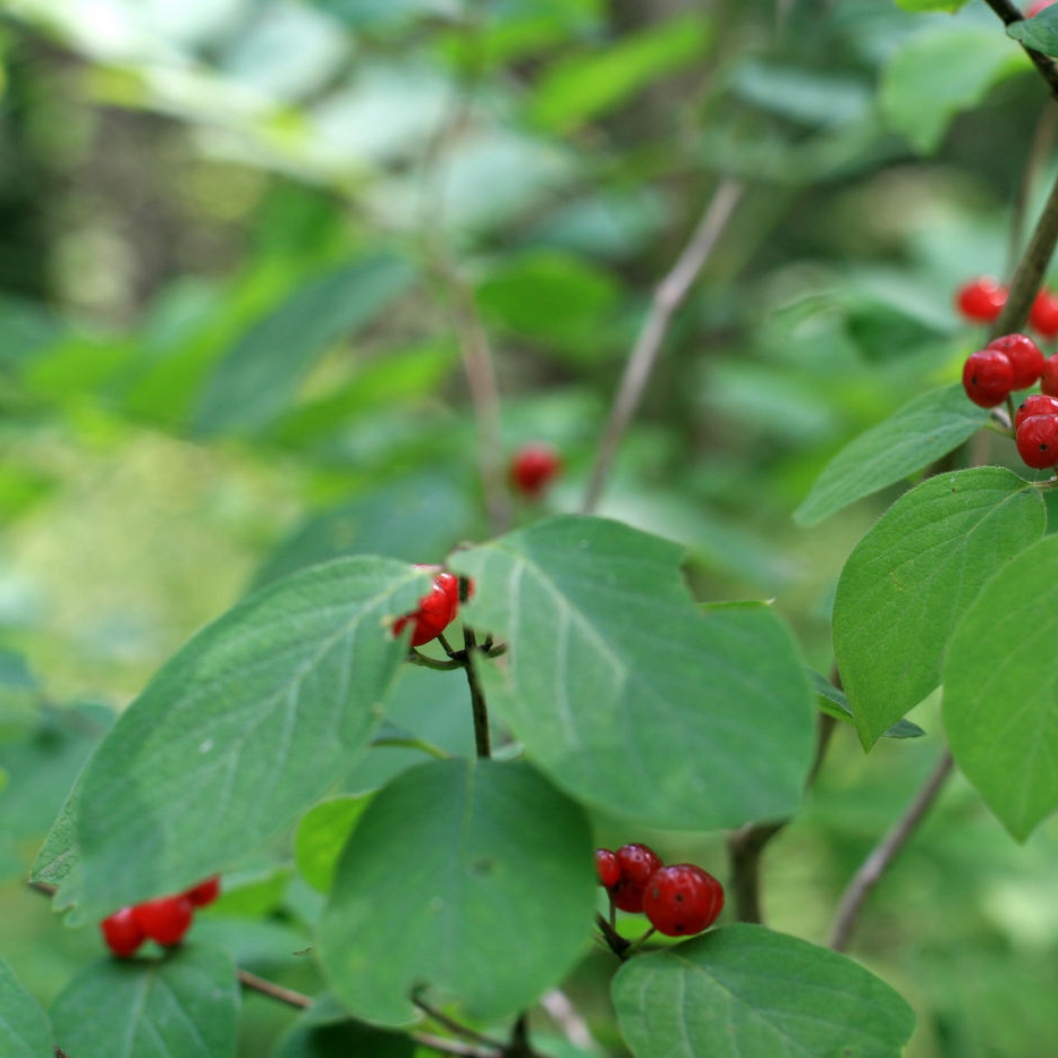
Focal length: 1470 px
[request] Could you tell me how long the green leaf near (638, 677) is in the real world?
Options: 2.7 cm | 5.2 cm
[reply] 5.2 cm
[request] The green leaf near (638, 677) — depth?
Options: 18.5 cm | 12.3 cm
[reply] 18.5 cm
